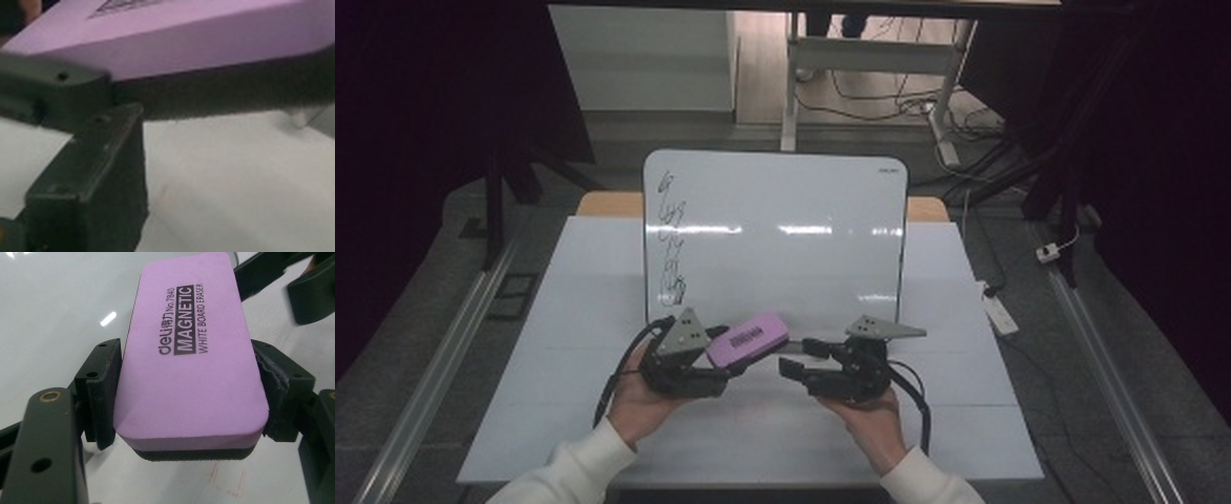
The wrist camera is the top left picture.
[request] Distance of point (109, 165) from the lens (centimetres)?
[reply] approx. 7.5cm
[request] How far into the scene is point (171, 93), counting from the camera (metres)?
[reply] approx. 0.130m
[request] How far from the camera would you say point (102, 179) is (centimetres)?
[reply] approx. 7.2cm
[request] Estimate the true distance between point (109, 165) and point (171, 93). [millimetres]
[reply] approx. 58mm
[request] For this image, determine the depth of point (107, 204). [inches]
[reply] approx. 2.9in
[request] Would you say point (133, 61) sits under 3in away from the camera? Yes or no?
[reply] no
